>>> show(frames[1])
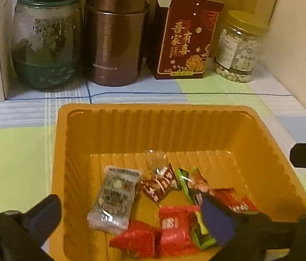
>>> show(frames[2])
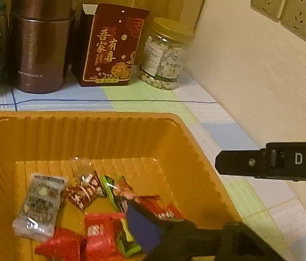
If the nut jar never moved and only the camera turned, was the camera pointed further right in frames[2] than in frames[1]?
yes

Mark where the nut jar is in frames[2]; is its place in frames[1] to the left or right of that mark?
right

